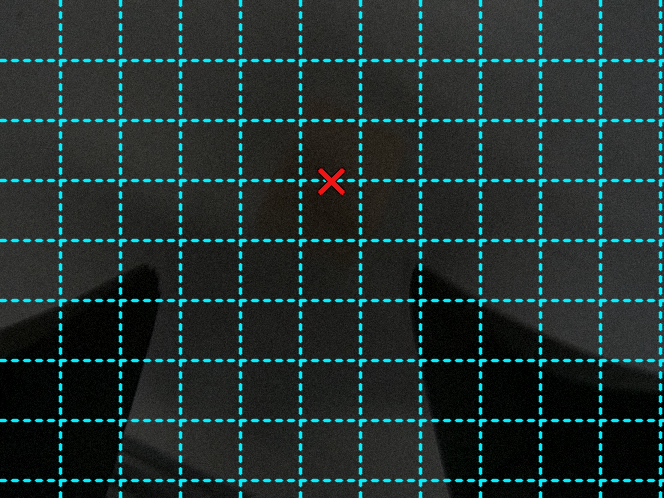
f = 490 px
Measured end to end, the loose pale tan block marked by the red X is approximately 40 millimetres.
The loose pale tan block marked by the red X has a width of 28 millimetres.
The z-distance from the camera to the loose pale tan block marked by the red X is 122 millimetres.
